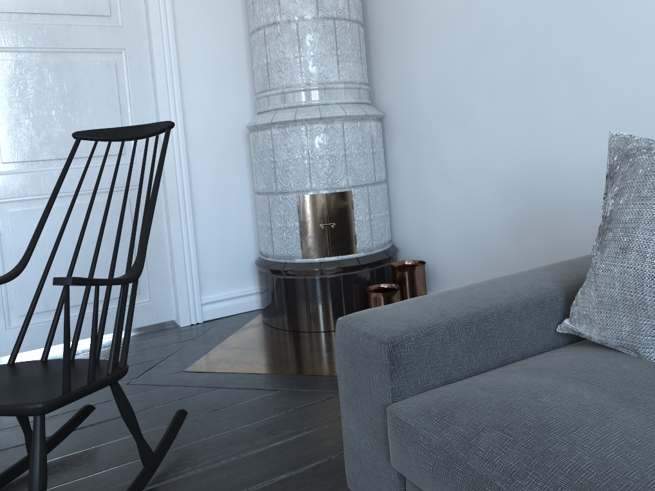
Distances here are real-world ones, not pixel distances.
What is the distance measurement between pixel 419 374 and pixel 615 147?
2.34 feet

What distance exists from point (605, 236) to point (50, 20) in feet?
8.82

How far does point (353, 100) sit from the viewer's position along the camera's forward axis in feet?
9.02

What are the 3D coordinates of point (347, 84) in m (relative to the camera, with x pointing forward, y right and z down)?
(2.72, 0.10, -0.79)

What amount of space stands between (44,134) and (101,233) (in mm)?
1276

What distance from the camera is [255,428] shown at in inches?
74.3

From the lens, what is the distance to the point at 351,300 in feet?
9.11

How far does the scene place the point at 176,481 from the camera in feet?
5.33

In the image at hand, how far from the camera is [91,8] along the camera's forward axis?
2.77 metres

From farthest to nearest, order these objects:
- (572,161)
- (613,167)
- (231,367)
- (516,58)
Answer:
(231,367), (516,58), (572,161), (613,167)

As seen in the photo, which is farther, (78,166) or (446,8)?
(78,166)

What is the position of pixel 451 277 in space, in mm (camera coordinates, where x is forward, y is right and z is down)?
(2729, 587, 147)

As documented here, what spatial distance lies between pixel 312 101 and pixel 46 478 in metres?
1.92

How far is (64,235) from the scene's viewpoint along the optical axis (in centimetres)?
284

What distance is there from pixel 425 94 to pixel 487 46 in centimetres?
45

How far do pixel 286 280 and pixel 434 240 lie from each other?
2.46 feet

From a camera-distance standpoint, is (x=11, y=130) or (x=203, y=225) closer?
(x=11, y=130)

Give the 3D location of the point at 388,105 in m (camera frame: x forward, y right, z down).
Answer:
(2.94, 0.32, -0.74)

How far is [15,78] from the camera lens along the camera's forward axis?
265cm

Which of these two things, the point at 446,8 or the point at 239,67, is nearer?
the point at 446,8

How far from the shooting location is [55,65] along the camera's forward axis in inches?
107

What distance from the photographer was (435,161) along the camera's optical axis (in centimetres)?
268

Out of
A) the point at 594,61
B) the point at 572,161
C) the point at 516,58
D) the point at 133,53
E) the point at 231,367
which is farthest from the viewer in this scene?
the point at 133,53
